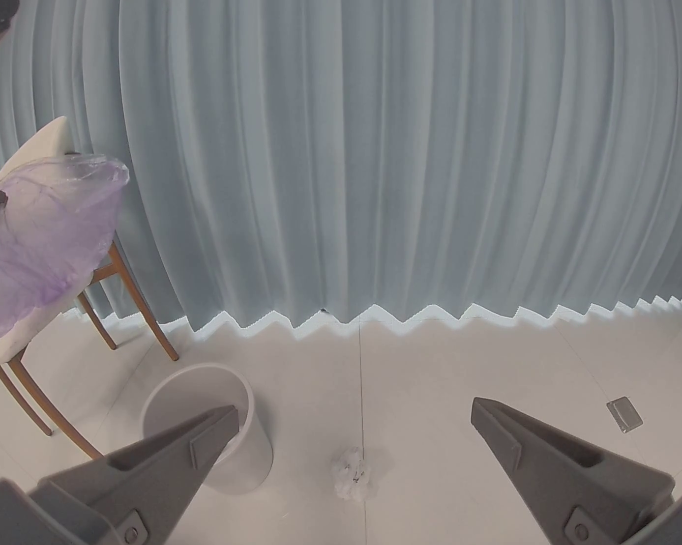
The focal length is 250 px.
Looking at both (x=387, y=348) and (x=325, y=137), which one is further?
(x=387, y=348)

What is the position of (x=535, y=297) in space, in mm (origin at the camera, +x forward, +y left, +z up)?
(780, -714, -84)

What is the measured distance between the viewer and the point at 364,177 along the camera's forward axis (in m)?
0.67

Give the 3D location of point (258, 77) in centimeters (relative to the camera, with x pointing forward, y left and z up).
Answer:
(50.4, 19.8, 45.8)

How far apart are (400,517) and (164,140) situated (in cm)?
111.9

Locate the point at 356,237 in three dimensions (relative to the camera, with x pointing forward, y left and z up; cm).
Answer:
(73.0, -4.5, 10.1)

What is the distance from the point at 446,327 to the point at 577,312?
616 millimetres

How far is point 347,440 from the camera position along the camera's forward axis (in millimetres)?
540

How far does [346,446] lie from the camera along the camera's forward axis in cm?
52.8

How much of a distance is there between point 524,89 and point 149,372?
4.638 ft

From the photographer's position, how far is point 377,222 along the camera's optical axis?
30.20 inches

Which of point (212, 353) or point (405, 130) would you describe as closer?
point (405, 130)

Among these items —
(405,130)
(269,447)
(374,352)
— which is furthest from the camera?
(374,352)

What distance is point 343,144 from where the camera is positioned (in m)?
0.57

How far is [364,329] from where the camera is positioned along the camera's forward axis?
870mm

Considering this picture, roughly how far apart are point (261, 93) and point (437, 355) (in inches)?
34.28

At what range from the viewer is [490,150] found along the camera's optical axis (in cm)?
56.9

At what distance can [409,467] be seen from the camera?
18.37 inches

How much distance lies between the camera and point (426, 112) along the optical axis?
0.52m

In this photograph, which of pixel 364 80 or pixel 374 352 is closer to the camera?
pixel 364 80

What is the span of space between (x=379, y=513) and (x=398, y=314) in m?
0.59

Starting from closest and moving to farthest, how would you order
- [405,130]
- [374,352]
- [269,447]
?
[269,447], [405,130], [374,352]

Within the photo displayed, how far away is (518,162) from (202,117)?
2.805 ft
